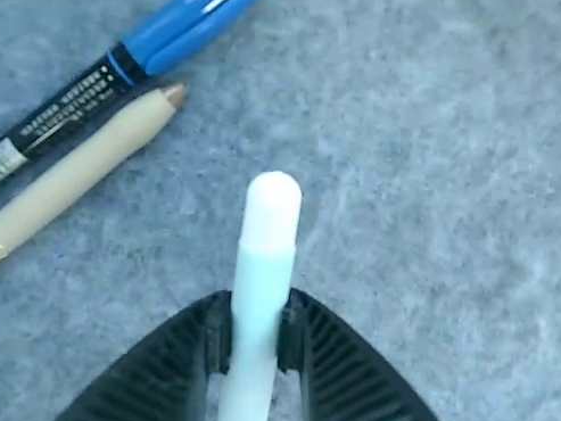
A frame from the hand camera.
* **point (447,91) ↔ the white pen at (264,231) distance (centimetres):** 6.8
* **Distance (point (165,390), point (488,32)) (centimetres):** 12.1
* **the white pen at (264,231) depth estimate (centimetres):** 11.3
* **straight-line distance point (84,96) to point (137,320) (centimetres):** 6.6
